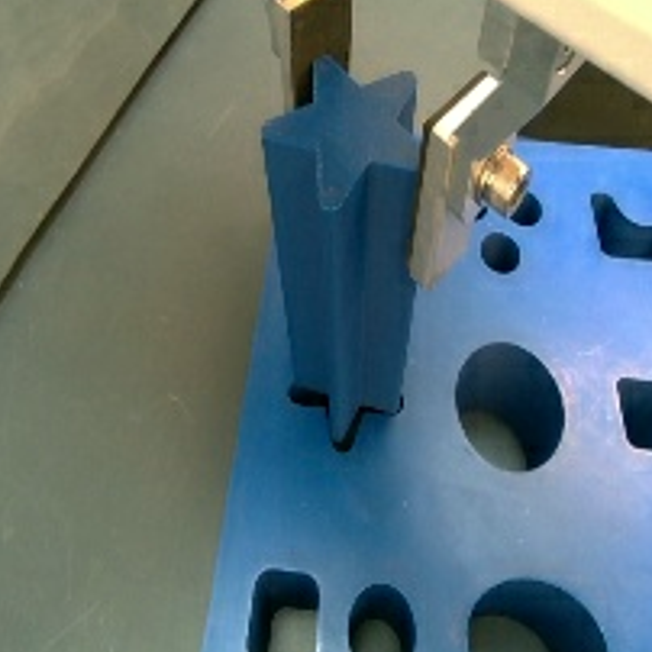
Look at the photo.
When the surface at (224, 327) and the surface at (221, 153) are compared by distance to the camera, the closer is the surface at (224, 327).
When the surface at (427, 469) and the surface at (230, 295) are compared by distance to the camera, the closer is the surface at (427, 469).
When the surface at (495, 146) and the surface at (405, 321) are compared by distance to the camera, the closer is the surface at (495, 146).
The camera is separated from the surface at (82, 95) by 13.1 in.
